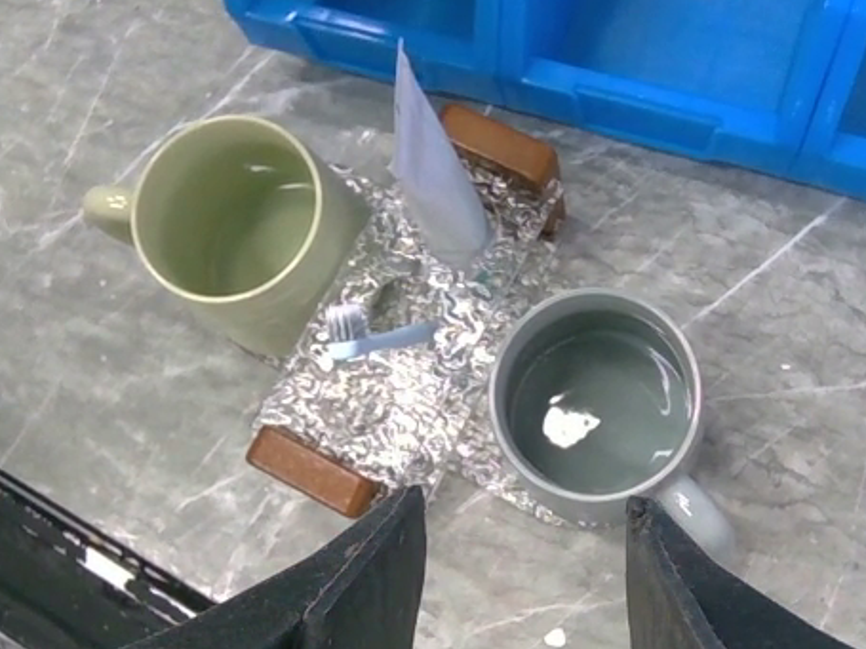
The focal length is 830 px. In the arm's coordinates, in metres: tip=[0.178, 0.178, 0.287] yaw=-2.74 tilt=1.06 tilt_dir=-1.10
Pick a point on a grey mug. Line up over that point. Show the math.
Grey mug: pixel (594, 370)
Where the gripper would land: (606, 543)
Offset right in the image ≈ -0.004 m
Offset up in the image ≈ 0.086 m
Image right, in the arm's axes = (cos(yaw), sin(yaw)) = (cos(-2.74), sin(-2.74)) = (-0.920, -0.391)
Image up, in the arm's axes = (-sin(yaw), cos(yaw)) = (0.391, -0.920)
Move = offset right × image right + offset up × image up = -0.004 × (-0.920, -0.391) + 0.086 × (0.391, -0.920) = (0.037, -0.078) m
Goal = tip + move = (0.178, 0.178) + (0.037, -0.078) = (0.215, 0.100) m
Distance to move = √(0.037² + (-0.078)²) = 0.086 m
Lined up before the move (within 0.02 m)? 0.086 ≥ 0.02, so no
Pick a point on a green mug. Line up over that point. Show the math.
Green mug: pixel (242, 219)
Where the gripper would land: (606, 543)
Offset right in the image ≈ -0.194 m
Offset up in the image ≈ 0.173 m
Image right, in the arm's axes = (cos(yaw), sin(yaw)) = (cos(-2.74), sin(-2.74)) = (-0.920, -0.391)
Image up, in the arm's axes = (-sin(yaw), cos(yaw)) = (0.391, -0.920)
Move = offset right × image right + offset up × image up = -0.194 × (-0.920, -0.391) + 0.173 × (0.391, -0.920) = (0.246, -0.083) m
Goal = tip + move = (0.178, 0.178) + (0.246, -0.083) = (0.424, 0.095) m
Distance to move = √(0.246² + (-0.083)²) = 0.260 m
Lined up before the move (within 0.02 m)? 0.260 ≥ 0.02, so no
